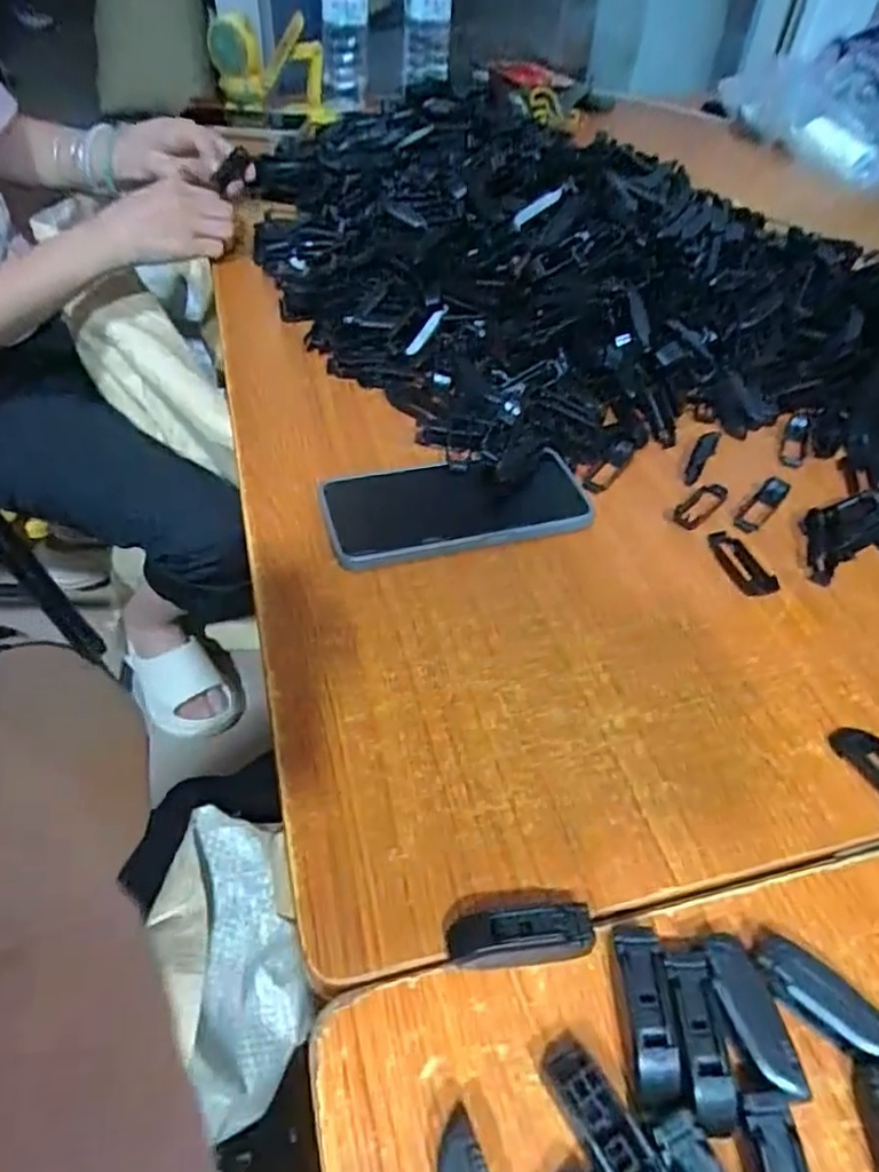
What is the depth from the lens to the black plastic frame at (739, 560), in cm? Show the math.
Edge pixels: (710, 534), (770, 595)
Real size parallel to the image plane ~ 5.2 cm
Size in the image = sqrt((770 - 710)**2 + (595 - 534)**2) = 86 px
Focal length ~ 720 px
Depth = focal length * real size / size in the image = 720 * 5.2 / 86 = 43.5 cm
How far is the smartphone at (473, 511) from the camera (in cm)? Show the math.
Edge pixels: (327, 530), (581, 485)
Real size parallel to the image plane ~ 16.3 cm
Size in the image = sqrt((581 - 327)**2 + (530 - 485)**2) = 258 px
Depth = focal length * real size / size in the image = 720 * 16.3 / 258 = 45.5 cm
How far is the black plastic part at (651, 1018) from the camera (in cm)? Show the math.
Edge pixels: (634, 926), (663, 1110)
Real size parallel to the image plane ~ 6.8 cm
Size in the image = sqrt((663 - 634)**2 + (1110 - 926)**2) = 186 px
Depth = focal length * real size / size in the image = 720 * 6.8 / 186 = 26.3 cm
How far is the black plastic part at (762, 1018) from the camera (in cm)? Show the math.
Edge pixels: (715, 935), (794, 1102)
Real size parallel to the image plane ~ 6.8 cm
Size in the image = sqrt((794 - 715)**2 + (1102 - 935)**2) = 185 px
Depth = focal length * real size / size in the image = 720 * 6.8 / 185 = 26.5 cm
